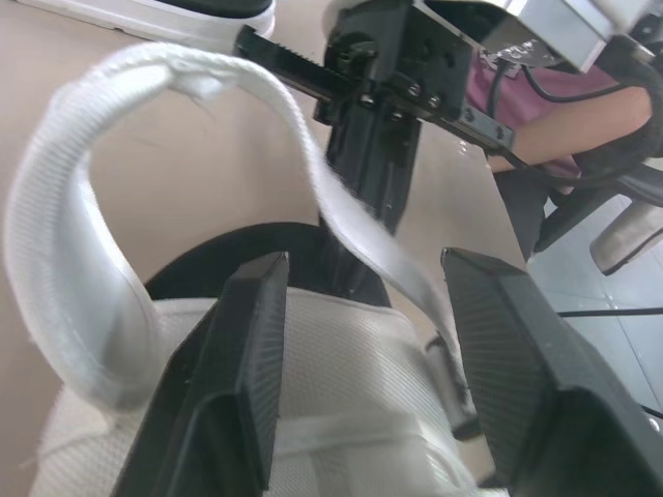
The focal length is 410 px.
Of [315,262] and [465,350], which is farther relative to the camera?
[315,262]

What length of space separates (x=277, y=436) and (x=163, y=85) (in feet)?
0.251

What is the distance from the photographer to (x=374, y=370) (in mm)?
110

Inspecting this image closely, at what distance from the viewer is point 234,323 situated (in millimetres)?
67

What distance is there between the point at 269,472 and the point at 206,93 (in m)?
0.071

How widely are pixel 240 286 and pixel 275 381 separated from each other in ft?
0.062

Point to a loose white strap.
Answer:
[61,208]

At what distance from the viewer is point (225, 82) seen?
0.080 m

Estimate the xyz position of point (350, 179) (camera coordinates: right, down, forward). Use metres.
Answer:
(0.006, -0.024, 0.153)

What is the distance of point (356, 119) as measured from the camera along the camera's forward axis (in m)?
0.155

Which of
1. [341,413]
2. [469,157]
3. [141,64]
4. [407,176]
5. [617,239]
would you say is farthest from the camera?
[617,239]

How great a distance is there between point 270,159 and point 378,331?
0.131 metres

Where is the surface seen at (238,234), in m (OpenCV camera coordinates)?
(-0.037, -0.004, 0.159)

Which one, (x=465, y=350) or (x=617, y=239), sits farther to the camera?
(x=617, y=239)

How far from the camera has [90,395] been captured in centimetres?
7.0

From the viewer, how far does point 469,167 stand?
11.83 inches

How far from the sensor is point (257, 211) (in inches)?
7.81

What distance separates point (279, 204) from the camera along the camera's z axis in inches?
8.14
